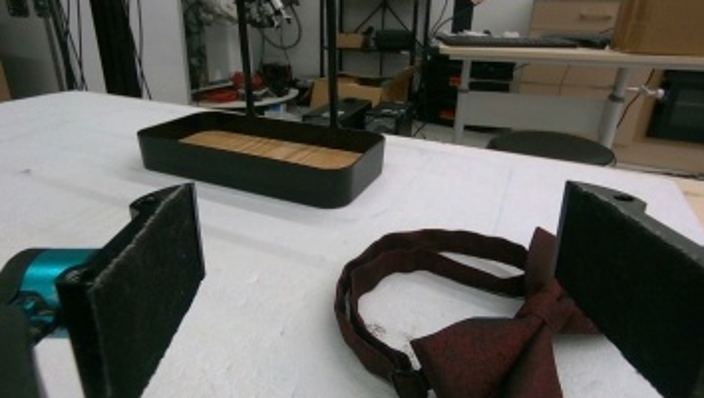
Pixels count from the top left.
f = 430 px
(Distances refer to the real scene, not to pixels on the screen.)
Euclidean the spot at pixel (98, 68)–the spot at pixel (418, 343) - 160.8 centimeters.
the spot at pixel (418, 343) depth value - 14.7 centimeters.
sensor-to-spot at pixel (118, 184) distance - 33.0 centimeters.
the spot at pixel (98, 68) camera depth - 140.3 centimeters.
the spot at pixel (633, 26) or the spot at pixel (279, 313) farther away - The spot at pixel (633, 26).
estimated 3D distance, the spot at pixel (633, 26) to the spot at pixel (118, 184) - 146.0 centimeters.
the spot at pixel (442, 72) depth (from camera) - 271.1 centimeters.
